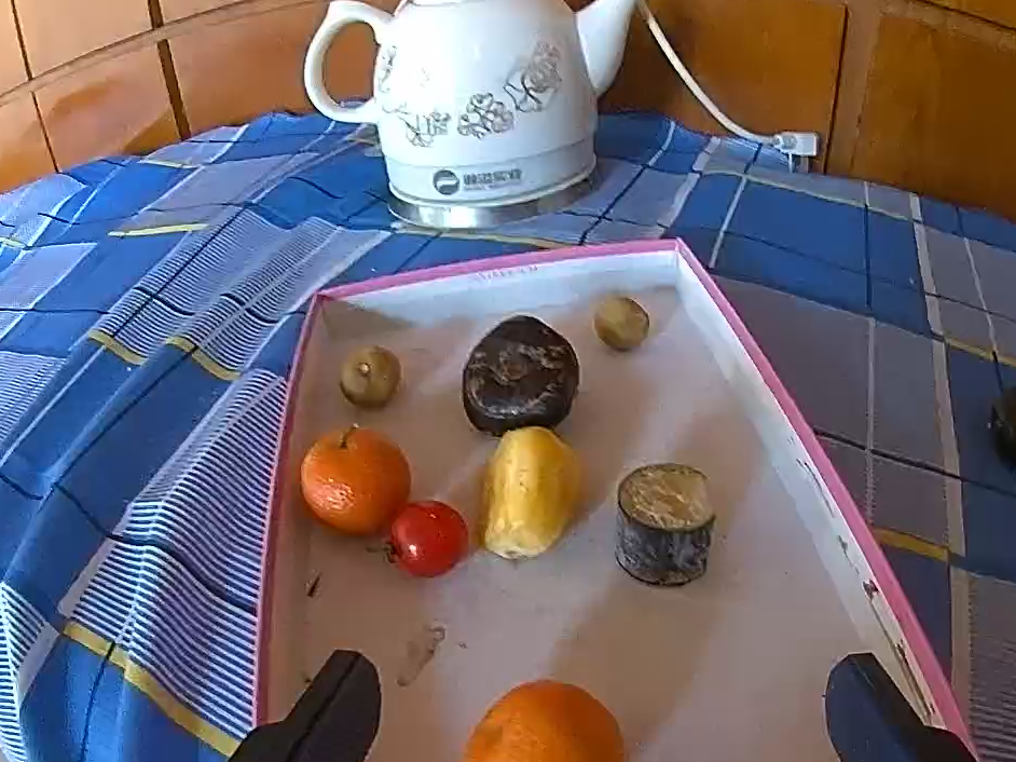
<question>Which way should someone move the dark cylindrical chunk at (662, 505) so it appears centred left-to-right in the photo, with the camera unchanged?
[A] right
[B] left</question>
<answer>B</answer>
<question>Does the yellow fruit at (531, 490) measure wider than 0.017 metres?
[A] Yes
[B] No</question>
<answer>A</answer>
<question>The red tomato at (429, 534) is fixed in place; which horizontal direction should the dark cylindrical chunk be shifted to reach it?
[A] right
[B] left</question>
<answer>B</answer>
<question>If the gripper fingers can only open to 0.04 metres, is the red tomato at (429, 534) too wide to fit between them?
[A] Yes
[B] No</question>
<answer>B</answer>
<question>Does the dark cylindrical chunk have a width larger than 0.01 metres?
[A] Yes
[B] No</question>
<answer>A</answer>
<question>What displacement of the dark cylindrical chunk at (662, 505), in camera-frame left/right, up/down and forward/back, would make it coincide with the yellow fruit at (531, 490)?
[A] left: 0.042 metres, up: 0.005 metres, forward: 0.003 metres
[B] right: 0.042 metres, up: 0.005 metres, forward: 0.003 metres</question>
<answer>A</answer>
